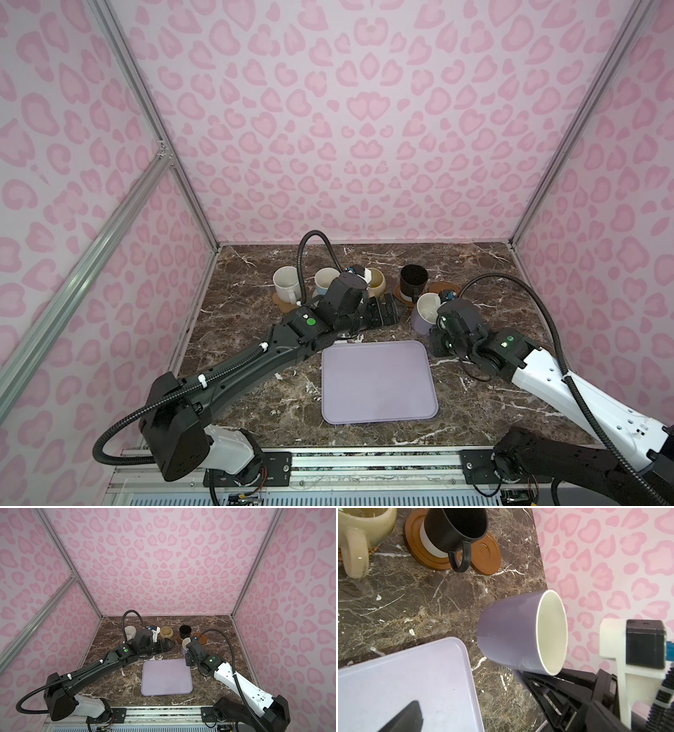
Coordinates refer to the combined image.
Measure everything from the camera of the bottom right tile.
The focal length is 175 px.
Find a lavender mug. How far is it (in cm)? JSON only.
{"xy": [508, 633], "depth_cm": 18.6}
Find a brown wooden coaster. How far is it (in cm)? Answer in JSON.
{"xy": [421, 547], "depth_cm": 31.5}
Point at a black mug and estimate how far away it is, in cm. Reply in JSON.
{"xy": [457, 515], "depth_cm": 32.6}
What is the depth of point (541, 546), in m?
0.71
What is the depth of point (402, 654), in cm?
27.0
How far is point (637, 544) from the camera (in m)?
0.51
